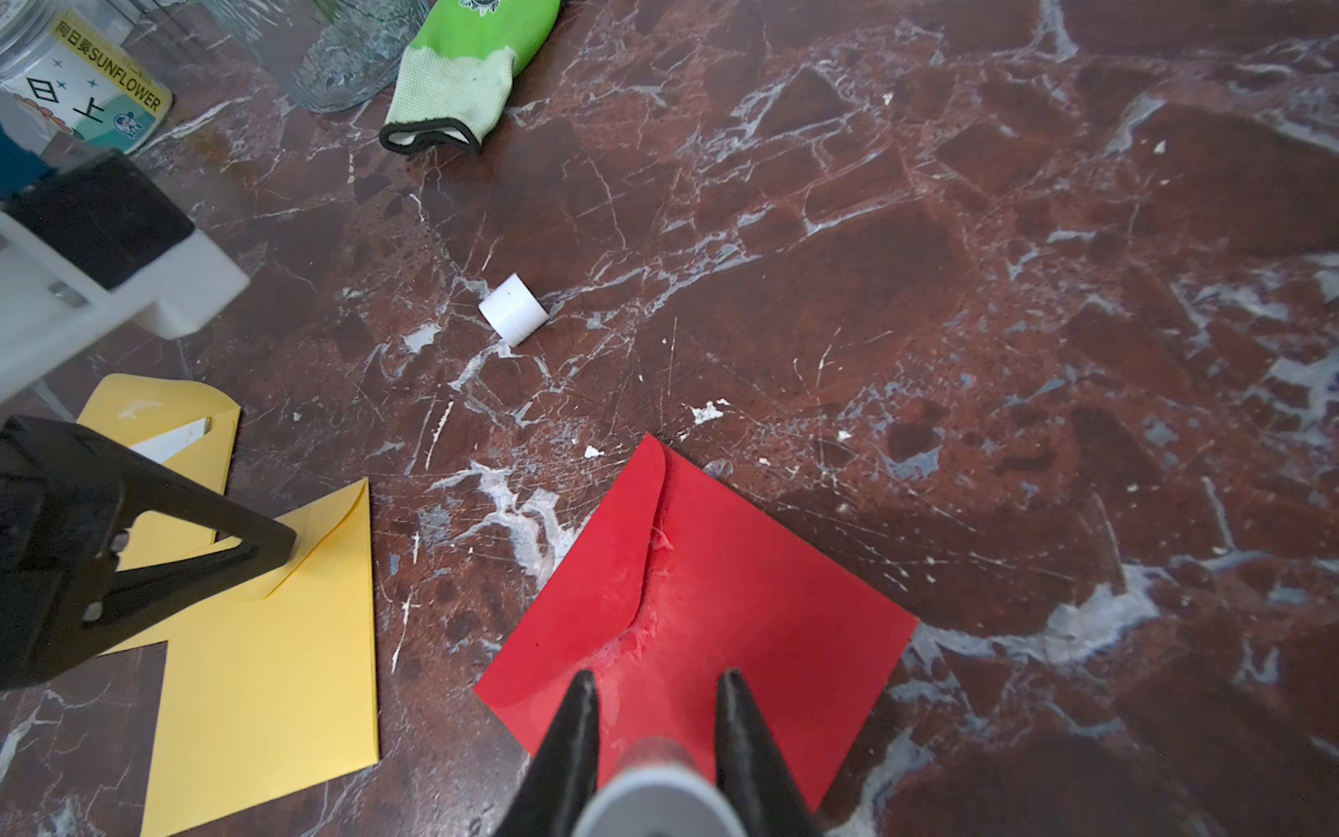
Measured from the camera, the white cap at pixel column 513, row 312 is 210 mm away.
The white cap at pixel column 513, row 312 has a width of 22 mm.
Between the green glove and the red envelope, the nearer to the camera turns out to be the red envelope.
